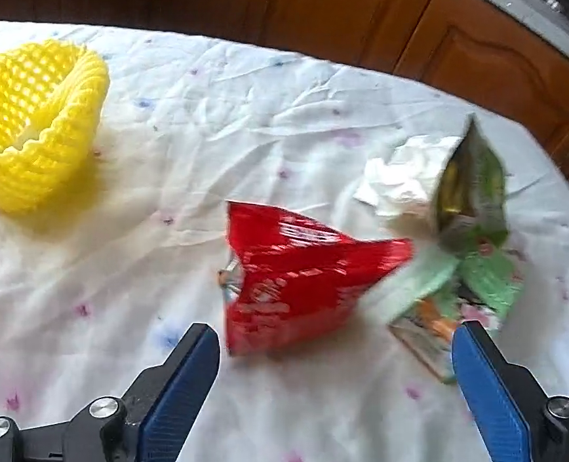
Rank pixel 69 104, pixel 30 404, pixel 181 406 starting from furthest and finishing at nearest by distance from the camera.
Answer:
pixel 69 104, pixel 30 404, pixel 181 406

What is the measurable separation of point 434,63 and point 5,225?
2.674ft

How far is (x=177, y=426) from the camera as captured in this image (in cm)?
8.4

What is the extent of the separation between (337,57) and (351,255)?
85.5 cm

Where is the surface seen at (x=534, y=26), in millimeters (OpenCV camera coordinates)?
(451, -382, 573)

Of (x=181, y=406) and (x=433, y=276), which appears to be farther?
(x=433, y=276)

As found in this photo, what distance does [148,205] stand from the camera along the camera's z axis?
0.718 feet

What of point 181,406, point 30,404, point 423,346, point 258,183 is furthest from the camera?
point 258,183

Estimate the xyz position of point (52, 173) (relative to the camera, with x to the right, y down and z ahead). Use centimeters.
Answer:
(-11.6, -2.7, 17.6)

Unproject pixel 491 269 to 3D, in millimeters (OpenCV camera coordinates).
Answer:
(123, 23, 219)

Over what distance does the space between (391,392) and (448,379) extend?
3.5cm

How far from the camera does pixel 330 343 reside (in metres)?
0.196

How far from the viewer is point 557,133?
2.150 ft

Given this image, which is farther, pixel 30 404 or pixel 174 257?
pixel 174 257

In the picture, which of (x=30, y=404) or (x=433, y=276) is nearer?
(x=30, y=404)

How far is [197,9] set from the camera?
1073 mm

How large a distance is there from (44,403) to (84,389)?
0.066ft

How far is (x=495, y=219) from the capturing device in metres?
0.231

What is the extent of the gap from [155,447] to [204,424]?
0.093m

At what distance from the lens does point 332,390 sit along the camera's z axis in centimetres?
18.0

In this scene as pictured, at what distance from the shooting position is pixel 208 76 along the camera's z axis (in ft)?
1.014

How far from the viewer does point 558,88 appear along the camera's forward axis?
1.996 feet

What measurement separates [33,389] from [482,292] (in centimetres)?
23.4
